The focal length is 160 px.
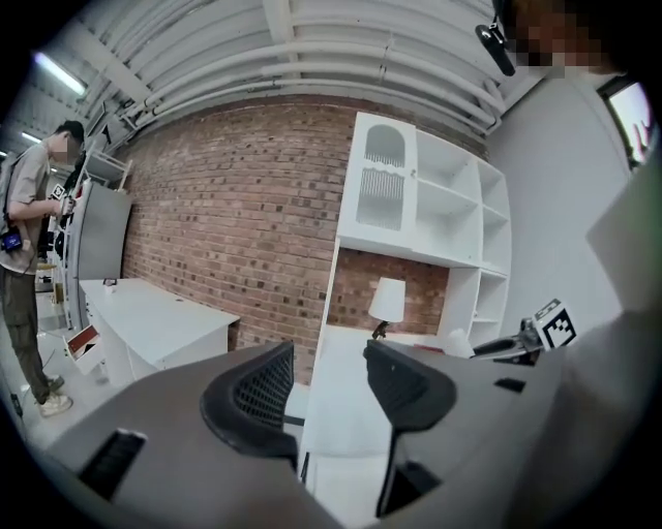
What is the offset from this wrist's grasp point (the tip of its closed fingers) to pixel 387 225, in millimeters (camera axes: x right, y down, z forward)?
(218, -199, 461)

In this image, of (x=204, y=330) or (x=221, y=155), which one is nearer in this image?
(x=204, y=330)

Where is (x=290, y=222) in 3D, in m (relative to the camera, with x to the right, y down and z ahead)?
(-0.229, -0.245, 0.903)

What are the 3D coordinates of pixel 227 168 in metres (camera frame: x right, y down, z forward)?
(-0.739, -0.693, 0.921)

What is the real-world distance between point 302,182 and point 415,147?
65.9cm

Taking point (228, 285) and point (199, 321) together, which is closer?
point (199, 321)

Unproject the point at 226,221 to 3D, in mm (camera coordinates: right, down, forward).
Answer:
(-678, -279, 911)

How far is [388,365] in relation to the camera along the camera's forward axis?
73 mm

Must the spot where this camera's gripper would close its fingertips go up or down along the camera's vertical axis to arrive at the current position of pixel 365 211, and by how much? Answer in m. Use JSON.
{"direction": "up", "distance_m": 0.255}

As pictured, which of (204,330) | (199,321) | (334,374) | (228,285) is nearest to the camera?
(334,374)

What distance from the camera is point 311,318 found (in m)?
0.890

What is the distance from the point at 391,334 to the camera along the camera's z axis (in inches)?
31.65

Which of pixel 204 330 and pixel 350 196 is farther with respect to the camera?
pixel 204 330

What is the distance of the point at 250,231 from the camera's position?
2.972 ft

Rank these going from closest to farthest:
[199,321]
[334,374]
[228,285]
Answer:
[334,374] → [199,321] → [228,285]

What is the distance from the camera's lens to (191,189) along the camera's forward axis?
0.924 meters

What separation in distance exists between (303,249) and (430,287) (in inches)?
32.53

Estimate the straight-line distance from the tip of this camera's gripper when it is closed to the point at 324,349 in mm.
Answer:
673

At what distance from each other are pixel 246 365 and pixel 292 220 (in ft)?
3.009

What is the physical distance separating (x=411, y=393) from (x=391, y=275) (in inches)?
35.40

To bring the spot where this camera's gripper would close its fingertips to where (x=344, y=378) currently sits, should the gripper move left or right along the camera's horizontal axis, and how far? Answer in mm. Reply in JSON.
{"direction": "right", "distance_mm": 52}

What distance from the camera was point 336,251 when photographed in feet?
1.915

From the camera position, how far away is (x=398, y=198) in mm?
573

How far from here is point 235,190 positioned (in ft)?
3.003

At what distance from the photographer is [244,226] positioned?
90.8 centimetres

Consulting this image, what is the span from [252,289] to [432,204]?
45.71 inches

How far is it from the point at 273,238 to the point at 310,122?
3.016ft
